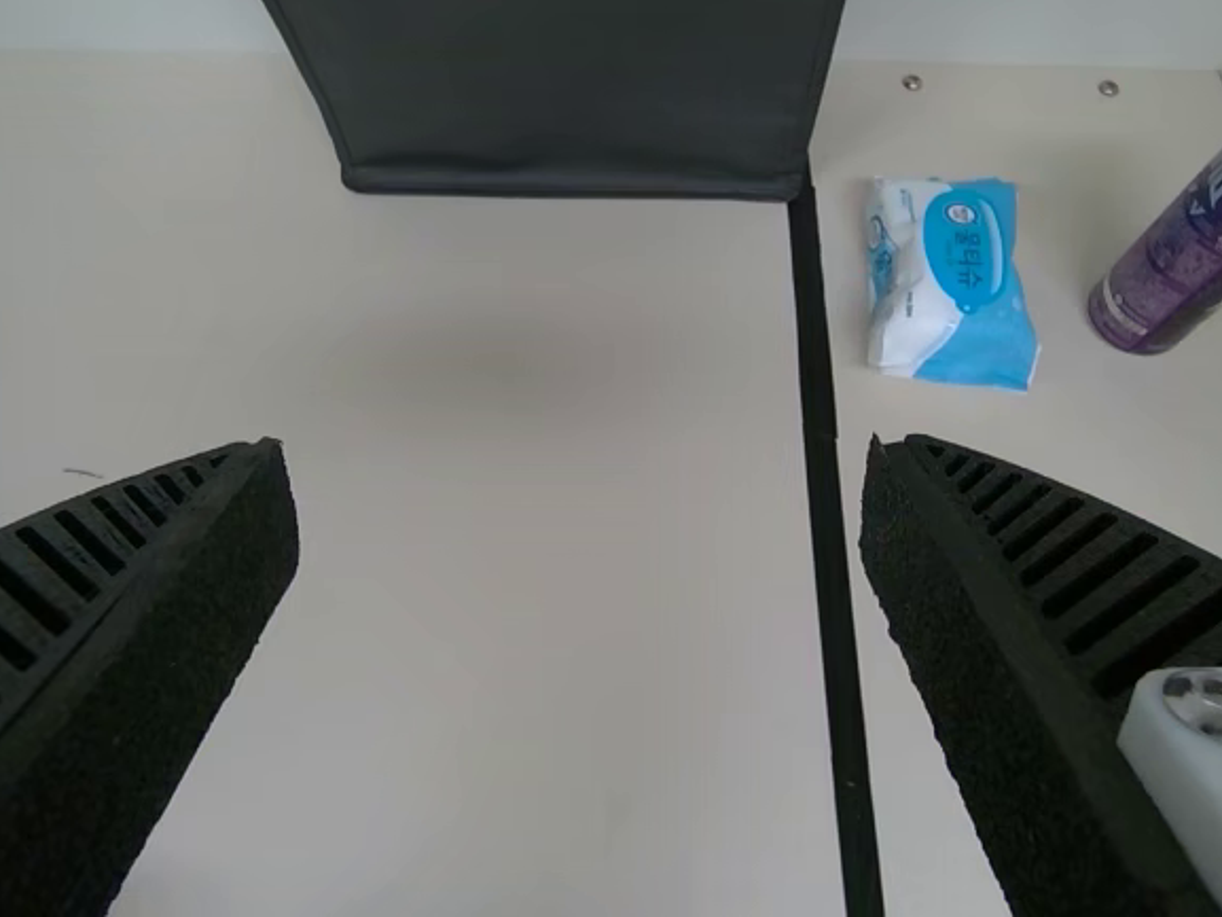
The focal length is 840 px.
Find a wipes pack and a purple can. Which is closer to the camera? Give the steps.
Wipes pack: pixel (951, 284), depth ~ 45.3 cm
Purple can: pixel (1212, 229), depth ~ 40.3 cm
Depths: 40.3 < 45.3
Closer: purple can
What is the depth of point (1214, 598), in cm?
7.5
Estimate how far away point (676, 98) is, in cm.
47.9
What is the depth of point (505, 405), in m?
0.479
